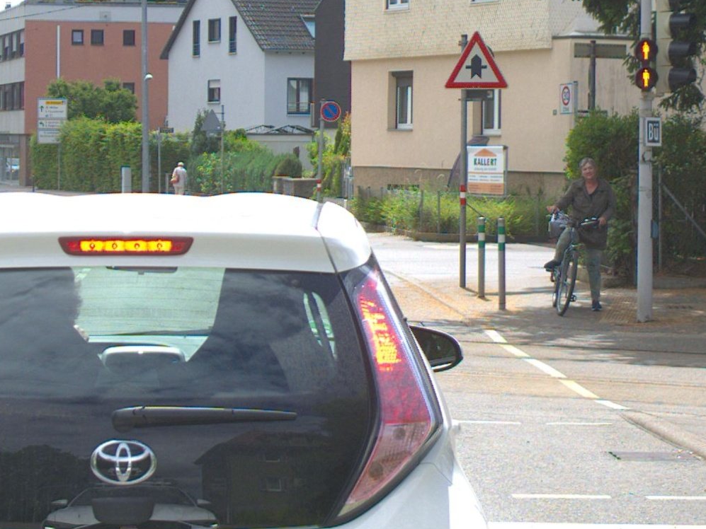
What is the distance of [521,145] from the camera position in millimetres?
50254

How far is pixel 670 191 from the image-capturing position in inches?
992

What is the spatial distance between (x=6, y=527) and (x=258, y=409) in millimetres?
610

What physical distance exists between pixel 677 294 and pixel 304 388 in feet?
76.5

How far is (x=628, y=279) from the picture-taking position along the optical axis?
95.5ft

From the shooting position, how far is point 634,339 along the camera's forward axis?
2405 cm

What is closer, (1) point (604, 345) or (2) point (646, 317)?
(1) point (604, 345)

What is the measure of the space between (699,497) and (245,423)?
757cm

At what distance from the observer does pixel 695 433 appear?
15.5 metres

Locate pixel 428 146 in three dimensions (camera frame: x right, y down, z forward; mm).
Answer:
(1731, -2721, 56344)

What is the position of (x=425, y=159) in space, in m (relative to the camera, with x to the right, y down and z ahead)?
(1.67, -2.42, 56.39)

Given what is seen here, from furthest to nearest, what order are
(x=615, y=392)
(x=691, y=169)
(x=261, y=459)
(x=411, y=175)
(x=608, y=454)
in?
(x=411, y=175), (x=691, y=169), (x=615, y=392), (x=608, y=454), (x=261, y=459)

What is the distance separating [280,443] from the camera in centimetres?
511

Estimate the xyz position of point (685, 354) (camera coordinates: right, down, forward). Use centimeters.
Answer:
(309, 83, 2282)

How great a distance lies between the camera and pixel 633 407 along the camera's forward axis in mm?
17736

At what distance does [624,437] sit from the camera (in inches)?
611

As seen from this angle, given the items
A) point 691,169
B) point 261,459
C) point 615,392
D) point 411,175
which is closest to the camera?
point 261,459

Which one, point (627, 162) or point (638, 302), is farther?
point (627, 162)

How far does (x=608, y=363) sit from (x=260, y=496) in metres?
17.0

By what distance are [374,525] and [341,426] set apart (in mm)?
223

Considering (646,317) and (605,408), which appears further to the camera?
(646,317)

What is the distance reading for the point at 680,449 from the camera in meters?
15.0

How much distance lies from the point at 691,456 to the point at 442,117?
41.5m
